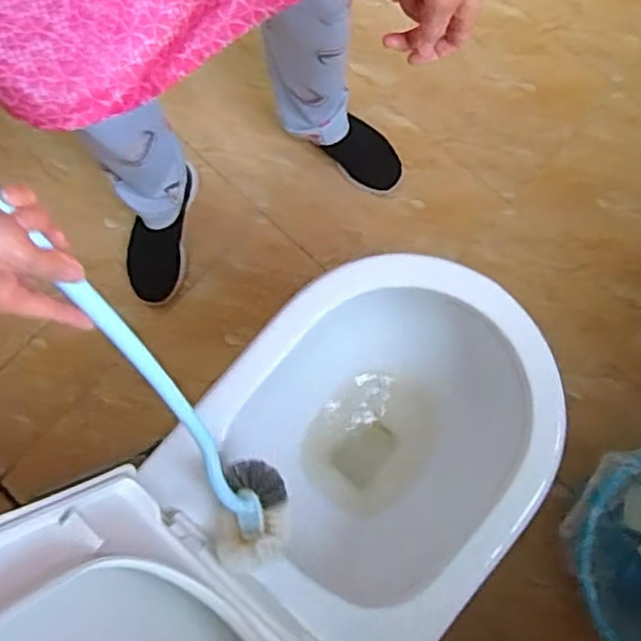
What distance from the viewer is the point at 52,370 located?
1.200 meters

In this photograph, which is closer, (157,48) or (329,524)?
(157,48)

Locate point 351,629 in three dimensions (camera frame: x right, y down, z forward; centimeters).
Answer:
(3.6, 29.5, 66.4)

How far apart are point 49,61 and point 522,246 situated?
78.5 centimetres

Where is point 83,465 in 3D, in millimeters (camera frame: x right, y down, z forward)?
(-371, 226, 1132)

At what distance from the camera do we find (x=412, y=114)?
1171mm

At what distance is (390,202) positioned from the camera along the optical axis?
3.754ft

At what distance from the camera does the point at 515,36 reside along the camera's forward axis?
3.778 ft

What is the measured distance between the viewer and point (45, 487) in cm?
113.4

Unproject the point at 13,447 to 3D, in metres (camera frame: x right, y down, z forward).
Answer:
(-0.493, 0.201, 1.165)

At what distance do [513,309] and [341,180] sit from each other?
551mm

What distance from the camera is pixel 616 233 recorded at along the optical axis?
3.804 ft

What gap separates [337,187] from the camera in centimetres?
116.7

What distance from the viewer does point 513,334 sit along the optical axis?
70.0cm

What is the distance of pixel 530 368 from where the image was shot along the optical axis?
69.2 cm

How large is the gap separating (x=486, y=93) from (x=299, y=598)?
912 mm

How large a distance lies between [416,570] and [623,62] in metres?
0.961

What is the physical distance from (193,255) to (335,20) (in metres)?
0.564

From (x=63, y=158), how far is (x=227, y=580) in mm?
881
